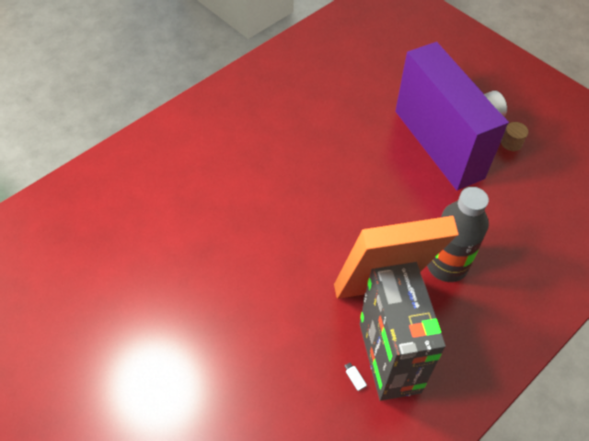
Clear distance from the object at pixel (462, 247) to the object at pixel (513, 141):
7.6 inches
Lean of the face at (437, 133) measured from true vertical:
0 deg
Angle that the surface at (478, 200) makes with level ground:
0 deg
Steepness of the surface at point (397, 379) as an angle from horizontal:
90 deg
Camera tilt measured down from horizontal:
56 deg
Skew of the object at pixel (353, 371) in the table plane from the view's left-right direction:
61 deg
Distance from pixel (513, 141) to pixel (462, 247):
10.0 inches
